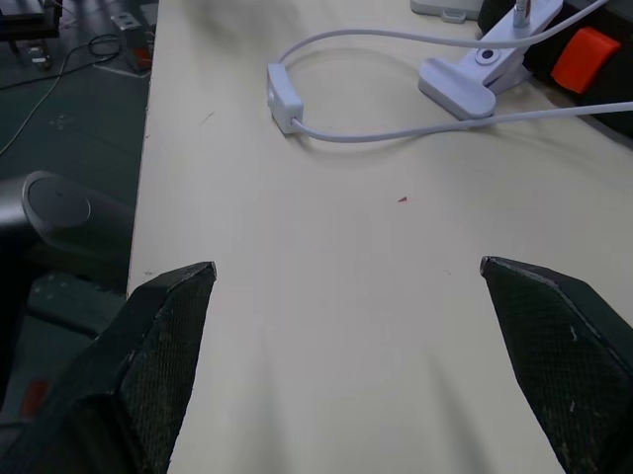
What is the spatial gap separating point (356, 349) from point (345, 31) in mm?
299

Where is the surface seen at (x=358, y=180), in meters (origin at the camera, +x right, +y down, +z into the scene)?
(0.032, -0.038, 0.260)

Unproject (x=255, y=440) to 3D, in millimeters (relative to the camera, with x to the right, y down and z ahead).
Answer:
(-24, 88, 166)

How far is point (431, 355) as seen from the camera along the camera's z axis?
19.1cm

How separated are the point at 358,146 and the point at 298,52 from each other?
0.13m

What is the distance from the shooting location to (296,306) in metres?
0.20

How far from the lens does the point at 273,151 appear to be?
27.2cm

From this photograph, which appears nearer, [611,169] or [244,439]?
[244,439]

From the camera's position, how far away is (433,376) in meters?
0.18

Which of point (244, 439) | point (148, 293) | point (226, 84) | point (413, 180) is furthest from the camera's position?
point (226, 84)

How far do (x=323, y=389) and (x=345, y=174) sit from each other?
141mm

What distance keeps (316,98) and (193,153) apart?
0.11 metres

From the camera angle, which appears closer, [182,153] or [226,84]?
[182,153]

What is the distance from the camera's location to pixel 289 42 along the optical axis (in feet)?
1.16

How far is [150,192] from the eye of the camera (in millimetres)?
247

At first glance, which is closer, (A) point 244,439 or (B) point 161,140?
(A) point 244,439

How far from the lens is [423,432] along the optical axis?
17.1cm

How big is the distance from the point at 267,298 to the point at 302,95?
179 millimetres

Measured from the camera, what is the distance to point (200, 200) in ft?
0.80

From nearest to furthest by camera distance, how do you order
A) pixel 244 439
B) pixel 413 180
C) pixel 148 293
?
1. pixel 148 293
2. pixel 244 439
3. pixel 413 180

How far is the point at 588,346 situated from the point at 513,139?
26.9 centimetres

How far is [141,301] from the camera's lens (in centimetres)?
7.3

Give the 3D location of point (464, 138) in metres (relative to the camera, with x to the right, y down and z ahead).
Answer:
(0.115, -0.073, 0.291)
